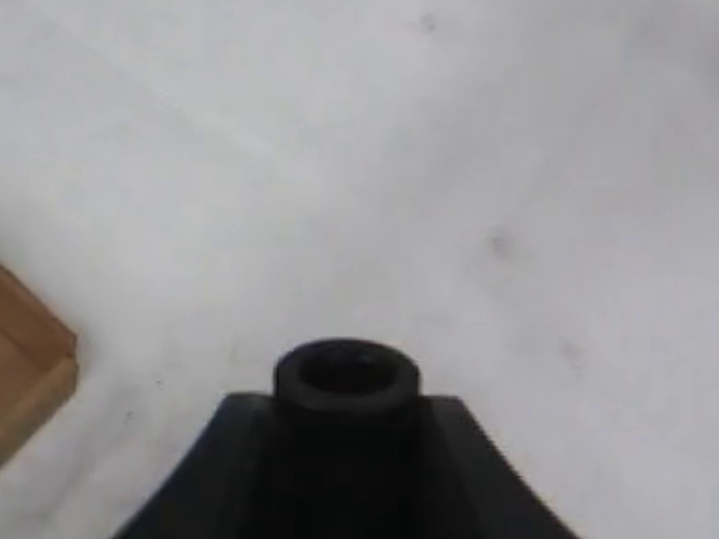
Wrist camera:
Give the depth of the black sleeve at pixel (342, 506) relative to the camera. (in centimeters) About 10.5 cm.
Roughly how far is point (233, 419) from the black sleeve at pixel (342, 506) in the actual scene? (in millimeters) About 16 mm.
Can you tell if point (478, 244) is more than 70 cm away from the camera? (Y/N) N.
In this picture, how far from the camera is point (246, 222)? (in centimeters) About 44.0 cm.
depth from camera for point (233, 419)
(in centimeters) About 10.8 cm.
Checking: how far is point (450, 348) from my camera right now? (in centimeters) About 43.4 cm.
